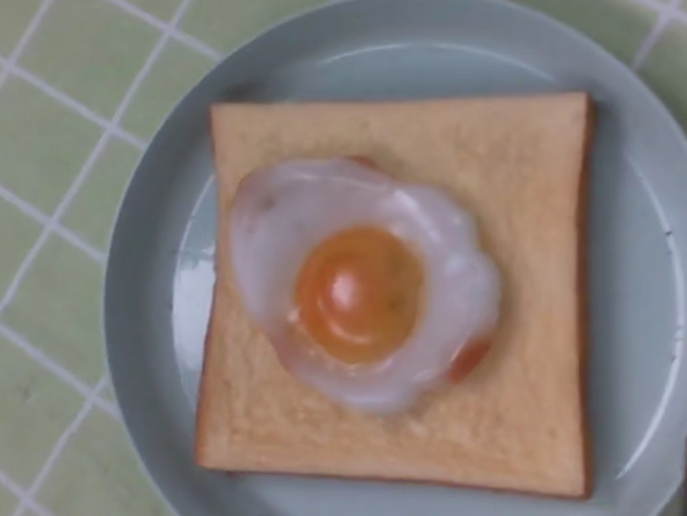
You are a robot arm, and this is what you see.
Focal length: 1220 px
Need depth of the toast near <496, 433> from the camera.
33.8 cm
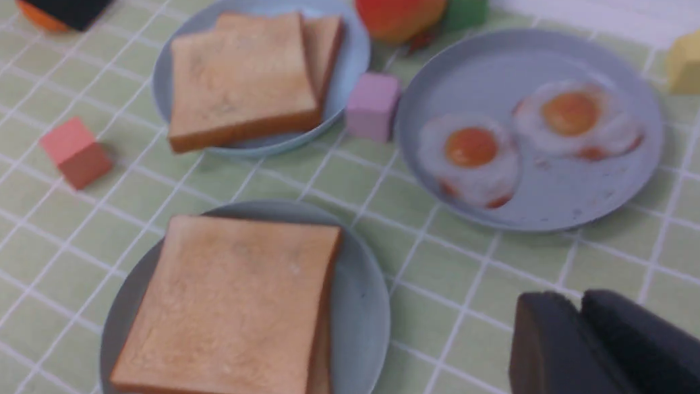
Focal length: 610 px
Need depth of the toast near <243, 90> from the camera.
48.2 cm
